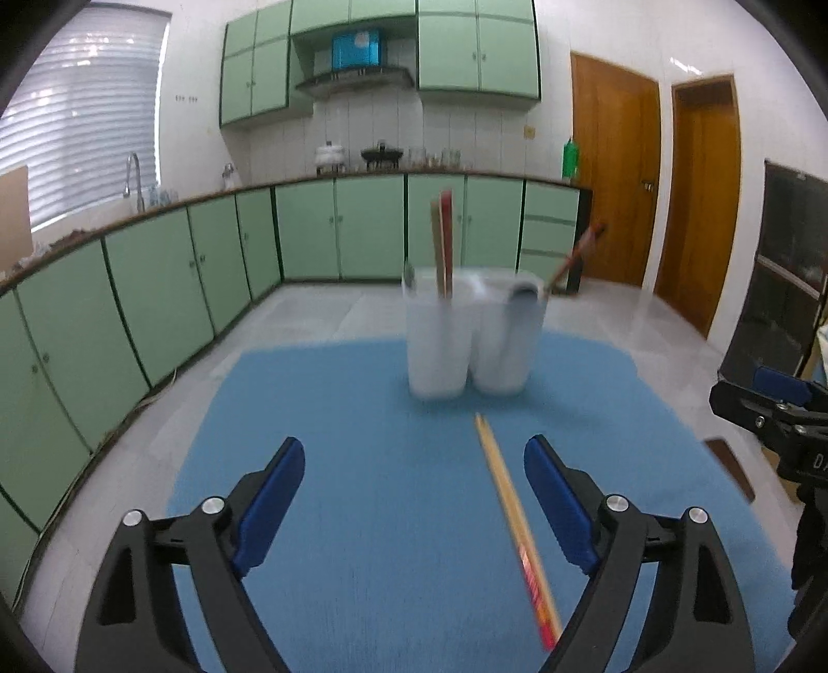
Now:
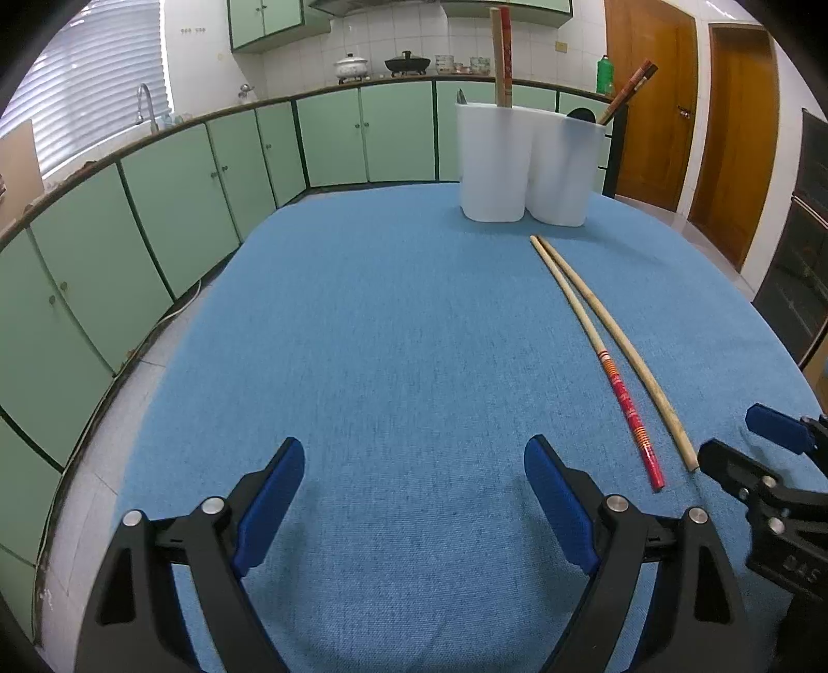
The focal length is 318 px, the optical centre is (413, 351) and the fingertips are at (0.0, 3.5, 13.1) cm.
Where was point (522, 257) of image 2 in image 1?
[462, 445]
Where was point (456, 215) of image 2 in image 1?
[403, 390]
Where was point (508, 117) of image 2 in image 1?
[450, 312]
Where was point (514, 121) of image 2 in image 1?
[455, 316]
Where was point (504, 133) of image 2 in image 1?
[446, 326]
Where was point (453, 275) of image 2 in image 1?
[395, 467]
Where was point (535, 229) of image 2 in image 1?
[476, 404]
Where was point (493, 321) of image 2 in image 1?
[429, 521]
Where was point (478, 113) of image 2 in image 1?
[423, 310]
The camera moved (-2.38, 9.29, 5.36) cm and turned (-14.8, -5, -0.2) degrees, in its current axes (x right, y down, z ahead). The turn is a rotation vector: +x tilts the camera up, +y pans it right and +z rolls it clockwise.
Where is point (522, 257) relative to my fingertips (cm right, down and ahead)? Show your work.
In image 1: (462, 445)
Lens distortion: too large to triangulate
Estimated depth ~ 25.2 cm
Right of the camera ~ 9.3 cm
Down from the camera ~ -8.1 cm
Offset = (right, down, depth) - fingertips = (9.3, -8.1, 25.2) - (0.0, 3.5, 13.1) = (9.3, -11.6, 12.1) cm
Between the fingers? no
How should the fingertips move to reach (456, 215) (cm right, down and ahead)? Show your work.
In image 1: (403, 390)
Lens distortion: too large to triangulate
Estimated depth ~ 31.6 cm
Right of the camera ~ 4.5 cm
Down from the camera ~ -14.6 cm
Offset = (right, down, depth) - fingertips = (4.5, -14.6, 31.6) - (0.0, 3.5, 13.1) = (4.5, -18.1, 18.5) cm
Between the fingers? no
